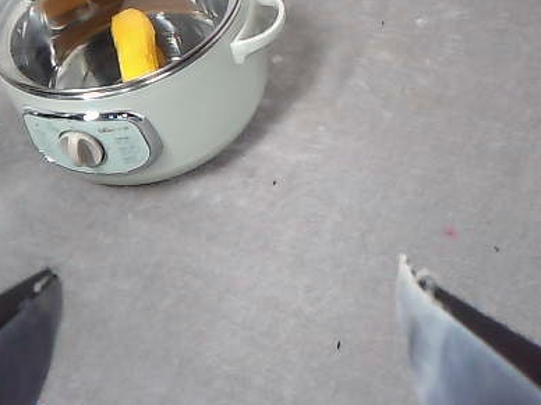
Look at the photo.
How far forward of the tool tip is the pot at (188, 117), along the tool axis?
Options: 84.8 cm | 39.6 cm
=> 39.6 cm
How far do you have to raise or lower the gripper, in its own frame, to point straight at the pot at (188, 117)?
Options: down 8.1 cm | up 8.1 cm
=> down 8.1 cm
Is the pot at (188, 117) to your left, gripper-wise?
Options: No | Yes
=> Yes
